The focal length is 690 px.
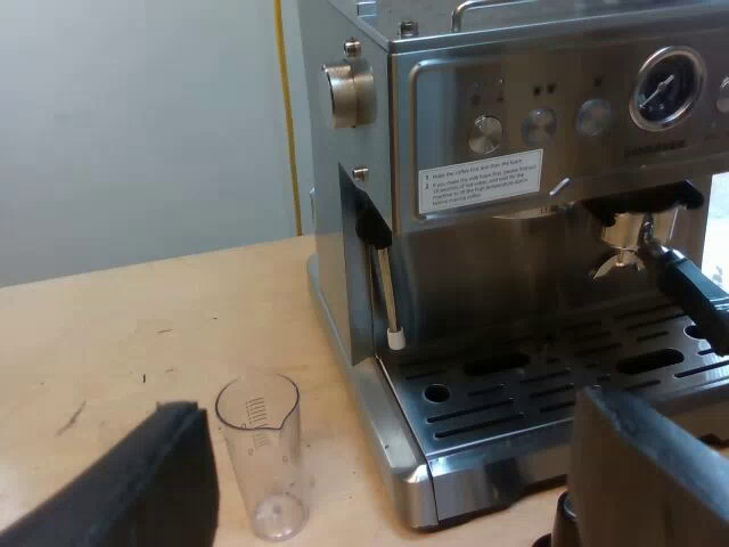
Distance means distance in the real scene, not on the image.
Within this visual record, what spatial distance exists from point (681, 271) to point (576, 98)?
0.505 ft

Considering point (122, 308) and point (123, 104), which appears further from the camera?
point (123, 104)

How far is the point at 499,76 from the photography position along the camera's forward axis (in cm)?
33.0

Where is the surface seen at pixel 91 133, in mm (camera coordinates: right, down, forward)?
(-422, -235, 1043)

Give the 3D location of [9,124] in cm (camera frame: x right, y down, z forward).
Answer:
(-52.5, -24.0, 100.4)

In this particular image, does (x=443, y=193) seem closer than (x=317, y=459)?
Yes

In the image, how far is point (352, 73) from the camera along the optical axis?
0.380 m

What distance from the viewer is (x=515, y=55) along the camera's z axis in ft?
1.071

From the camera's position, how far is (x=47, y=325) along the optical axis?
26.85 inches

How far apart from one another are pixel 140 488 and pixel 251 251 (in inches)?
27.96

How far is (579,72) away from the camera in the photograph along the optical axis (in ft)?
1.119

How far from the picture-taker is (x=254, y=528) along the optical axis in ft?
1.542

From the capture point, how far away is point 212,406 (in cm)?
57.8

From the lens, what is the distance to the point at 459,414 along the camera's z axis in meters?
0.485

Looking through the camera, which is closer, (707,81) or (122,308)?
(707,81)

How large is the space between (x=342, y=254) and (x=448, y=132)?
18.2 cm

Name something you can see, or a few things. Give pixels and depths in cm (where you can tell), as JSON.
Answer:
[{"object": "espresso machine", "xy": [513, 228], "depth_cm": 51.9}, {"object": "measuring glass", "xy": [262, 467]}, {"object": "drip tray", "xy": [484, 408], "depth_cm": 48.8}, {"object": "worktop", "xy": [137, 331], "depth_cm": 66.8}]

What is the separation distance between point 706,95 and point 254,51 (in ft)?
2.708
